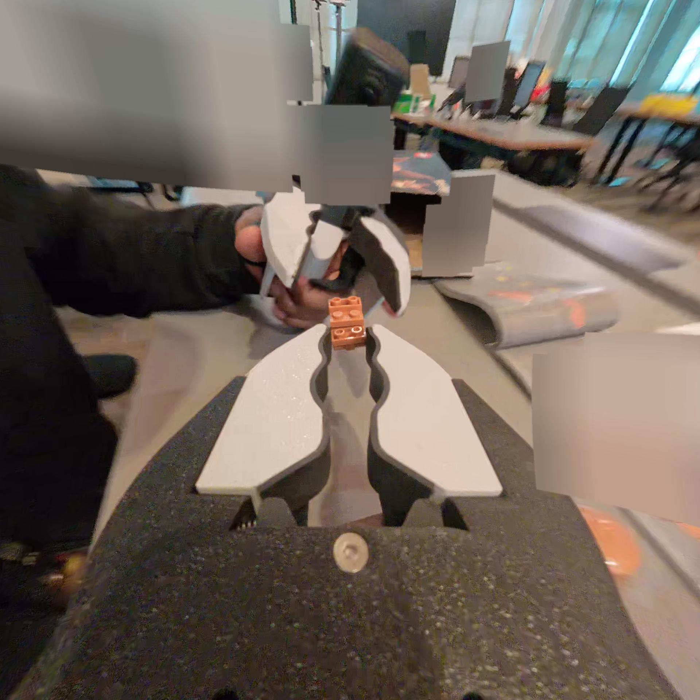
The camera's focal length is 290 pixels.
Input: How far is point 427,309 from me, looking through this camera in cm? Just the number.
Output: 32.7
Input: How far is point 249,334 from me, looking through this camera in cm? Just the number.
Output: 29.1
Input: How far is point 155,203 from me, looking through this camera in cm? Just the number.
Output: 246.4
Input: How far is point 657,84 from me, looking through this camera in cm? Just the number.
Output: 446.1
Input: How far is point 86,349 from me, looking through this camera in cm? Just the number.
Output: 136.8
Input: How far is point 485,477 from me, looking through this camera in cm? Just the number.
Output: 6.6
Input: Can you tell how far point 648,613 is from the camera in cm? Just the number.
Output: 14.5
Input: Point 485,477 and point 155,203: distance in cm? Just the number.
Output: 318.0
